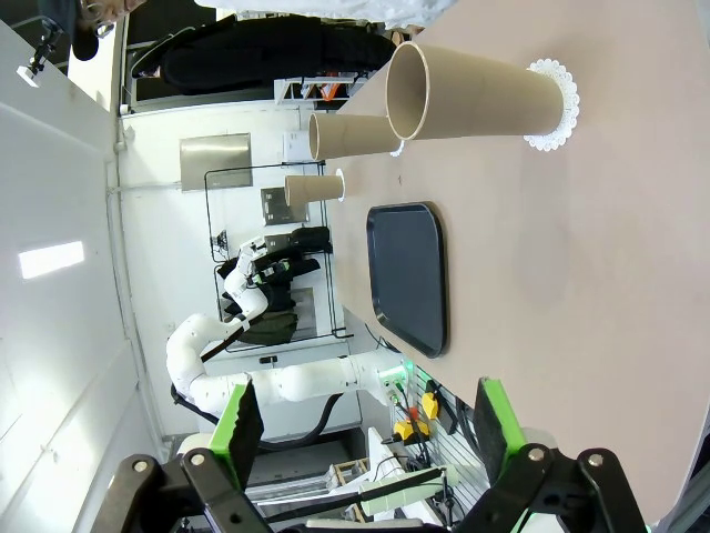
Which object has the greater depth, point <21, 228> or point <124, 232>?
point <124, 232>
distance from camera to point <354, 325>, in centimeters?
439 centimetres
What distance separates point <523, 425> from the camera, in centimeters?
46 centimetres
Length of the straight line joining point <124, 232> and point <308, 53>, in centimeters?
308 centimetres
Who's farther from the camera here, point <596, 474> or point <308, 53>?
point <308, 53>
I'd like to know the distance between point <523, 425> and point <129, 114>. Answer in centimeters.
489 centimetres
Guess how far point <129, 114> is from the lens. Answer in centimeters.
384 centimetres
